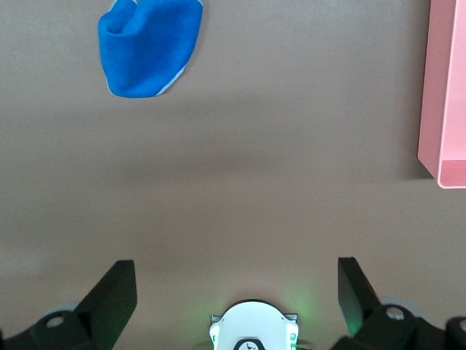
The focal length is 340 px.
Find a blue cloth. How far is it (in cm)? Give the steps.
Pixel: (147, 35)
Endpoints: (97, 29), (191, 52)
Apparent size = sqrt((191 - 97)**2 + (52 - 29)**2) = 97 px
True size ~ 14.4 cm
Distance = focal length * true size / apparent size = 340 * 14.4 / 97 = 50.5 cm
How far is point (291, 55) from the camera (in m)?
0.580
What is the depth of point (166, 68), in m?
0.580
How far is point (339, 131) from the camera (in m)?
0.613
